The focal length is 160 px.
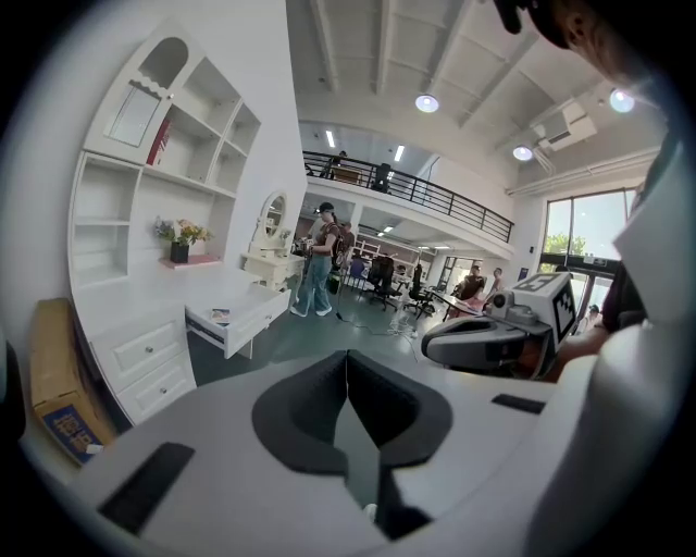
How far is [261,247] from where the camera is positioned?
1.882m

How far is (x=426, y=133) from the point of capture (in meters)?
3.631

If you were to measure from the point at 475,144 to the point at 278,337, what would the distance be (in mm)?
6559

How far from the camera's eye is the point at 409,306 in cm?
410.5

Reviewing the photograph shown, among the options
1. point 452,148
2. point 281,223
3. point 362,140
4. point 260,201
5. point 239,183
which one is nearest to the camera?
point 239,183

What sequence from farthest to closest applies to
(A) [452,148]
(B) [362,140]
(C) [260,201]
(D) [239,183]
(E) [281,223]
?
1. (B) [362,140]
2. (A) [452,148]
3. (E) [281,223]
4. (C) [260,201]
5. (D) [239,183]

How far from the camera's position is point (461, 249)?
5.483 meters

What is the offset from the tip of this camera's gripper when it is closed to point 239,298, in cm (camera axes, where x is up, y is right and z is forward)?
(-9.9, -68.5, 82.4)

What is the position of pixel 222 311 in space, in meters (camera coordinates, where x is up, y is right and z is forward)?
(-0.188, -0.629, 0.709)

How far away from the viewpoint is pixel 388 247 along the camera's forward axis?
5686mm

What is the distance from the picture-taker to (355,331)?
92.87 inches

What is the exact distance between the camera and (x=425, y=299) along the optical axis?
3752 millimetres

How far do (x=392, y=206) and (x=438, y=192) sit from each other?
65.03 inches

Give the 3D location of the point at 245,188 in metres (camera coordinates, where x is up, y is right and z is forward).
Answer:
(0.844, -0.985, 1.347)

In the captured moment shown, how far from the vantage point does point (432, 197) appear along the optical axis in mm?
4245

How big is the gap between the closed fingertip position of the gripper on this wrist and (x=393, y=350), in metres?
2.262

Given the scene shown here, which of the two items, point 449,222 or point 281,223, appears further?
point 449,222

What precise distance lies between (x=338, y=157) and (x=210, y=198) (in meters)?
4.401

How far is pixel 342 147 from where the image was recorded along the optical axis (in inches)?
187.45

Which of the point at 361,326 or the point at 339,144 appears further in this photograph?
the point at 339,144

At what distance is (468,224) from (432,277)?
264.5 cm

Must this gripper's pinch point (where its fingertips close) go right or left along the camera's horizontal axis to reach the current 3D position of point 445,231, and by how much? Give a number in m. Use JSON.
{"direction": "right", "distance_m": 2.789}

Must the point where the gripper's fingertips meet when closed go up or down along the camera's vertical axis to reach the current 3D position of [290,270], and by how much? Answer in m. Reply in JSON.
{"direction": "up", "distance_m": 0.113}

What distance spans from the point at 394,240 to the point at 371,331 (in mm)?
4202

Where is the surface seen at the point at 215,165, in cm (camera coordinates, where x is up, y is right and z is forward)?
(83.5, -99.4, 91.3)

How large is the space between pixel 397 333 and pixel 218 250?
267.2 centimetres
